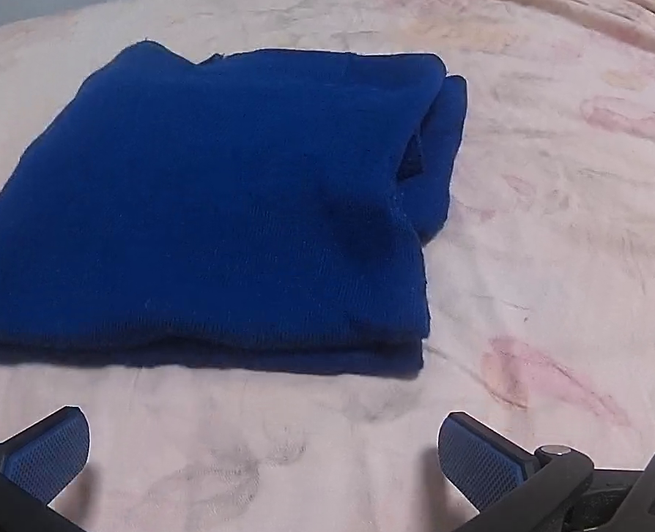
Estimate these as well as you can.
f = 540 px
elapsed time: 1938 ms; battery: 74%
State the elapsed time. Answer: 1938 ms
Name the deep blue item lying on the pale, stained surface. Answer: A folded cloth
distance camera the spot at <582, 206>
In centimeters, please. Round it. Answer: Roughly 25 centimeters.
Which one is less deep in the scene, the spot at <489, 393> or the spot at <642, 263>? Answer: The spot at <489, 393>.
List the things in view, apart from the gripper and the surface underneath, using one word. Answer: cloth
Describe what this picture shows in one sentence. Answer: A folded blue cloth lies on a pale fabric surface with pinkish stains, with the two fingers of a gripper visible at the bottom of the view.
